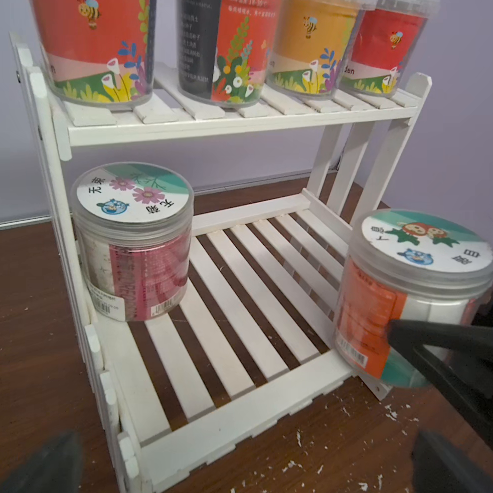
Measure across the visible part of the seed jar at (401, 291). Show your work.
True span ~ 11.3 cm
Endpoints: (354, 368), (447, 220)
Span in pixels = sqrt((447 - 354)**2 + (368 - 220)**2) = 175 px
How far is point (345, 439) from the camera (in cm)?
35.4
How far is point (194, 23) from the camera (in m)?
0.178
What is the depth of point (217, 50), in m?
0.181
